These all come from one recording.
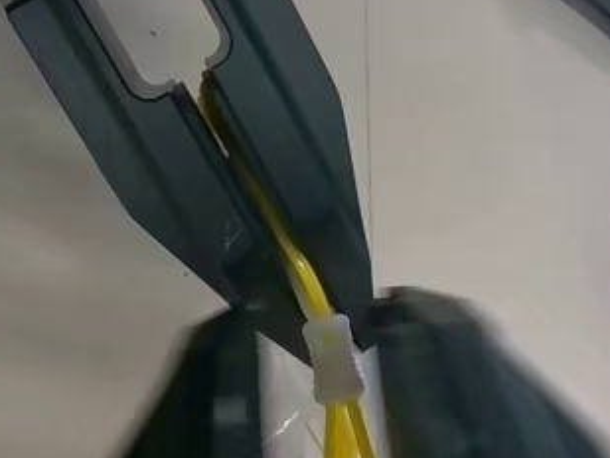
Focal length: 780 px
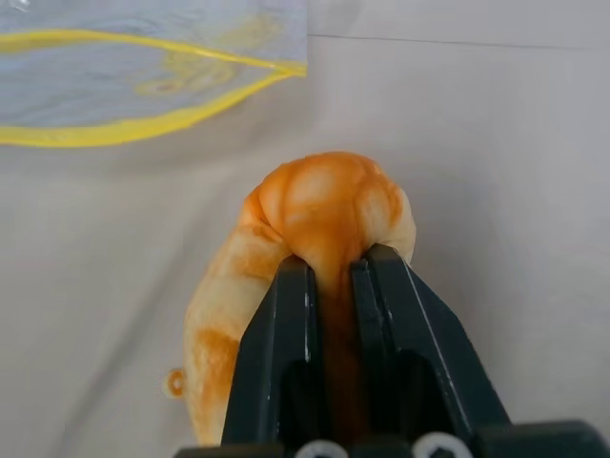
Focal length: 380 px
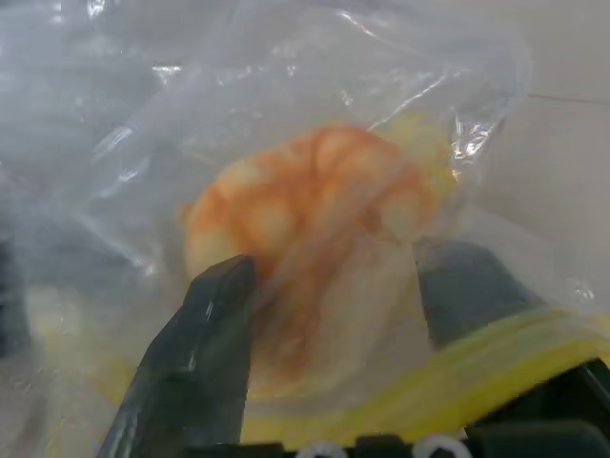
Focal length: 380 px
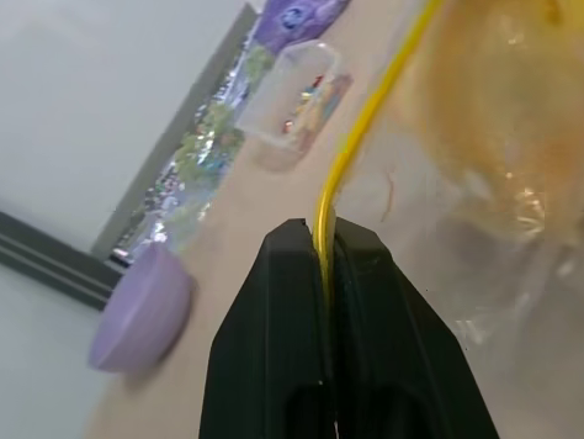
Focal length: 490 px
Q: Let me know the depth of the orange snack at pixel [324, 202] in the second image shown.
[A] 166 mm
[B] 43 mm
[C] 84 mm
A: C
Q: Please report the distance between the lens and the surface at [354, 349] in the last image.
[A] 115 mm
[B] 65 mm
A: B
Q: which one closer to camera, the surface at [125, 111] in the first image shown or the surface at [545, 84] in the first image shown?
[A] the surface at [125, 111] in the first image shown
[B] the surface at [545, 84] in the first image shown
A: A
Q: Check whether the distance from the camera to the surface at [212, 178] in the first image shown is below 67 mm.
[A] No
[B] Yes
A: A
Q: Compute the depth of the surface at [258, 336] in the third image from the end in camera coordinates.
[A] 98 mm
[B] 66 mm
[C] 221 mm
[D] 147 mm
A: B
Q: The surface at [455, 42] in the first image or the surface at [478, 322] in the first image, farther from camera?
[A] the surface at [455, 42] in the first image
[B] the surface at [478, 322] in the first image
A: A
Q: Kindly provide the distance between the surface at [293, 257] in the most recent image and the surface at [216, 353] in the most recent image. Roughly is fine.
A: 19 mm
